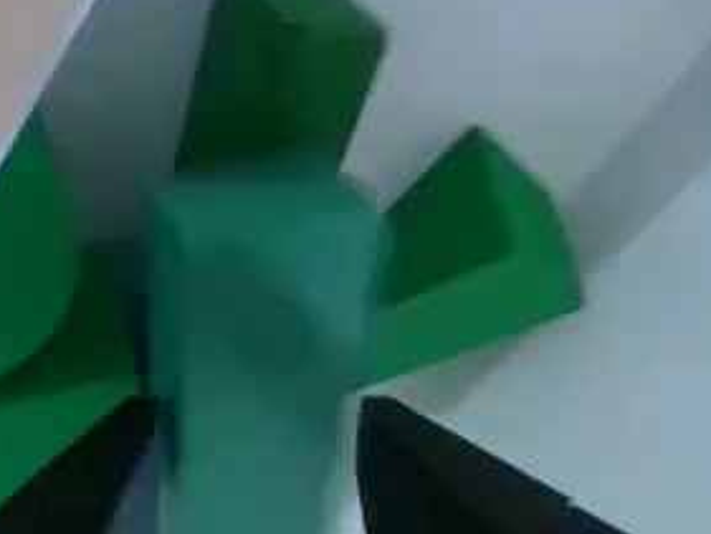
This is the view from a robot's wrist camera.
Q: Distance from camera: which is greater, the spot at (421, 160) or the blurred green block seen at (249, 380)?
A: spot at (421, 160)
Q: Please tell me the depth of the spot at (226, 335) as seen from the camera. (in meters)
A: 0.094
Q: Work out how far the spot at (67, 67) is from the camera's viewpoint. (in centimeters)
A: 11.7
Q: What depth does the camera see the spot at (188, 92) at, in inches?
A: 5.0
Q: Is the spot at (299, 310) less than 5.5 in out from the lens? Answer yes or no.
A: Yes.
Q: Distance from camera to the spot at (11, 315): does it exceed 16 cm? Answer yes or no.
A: No.
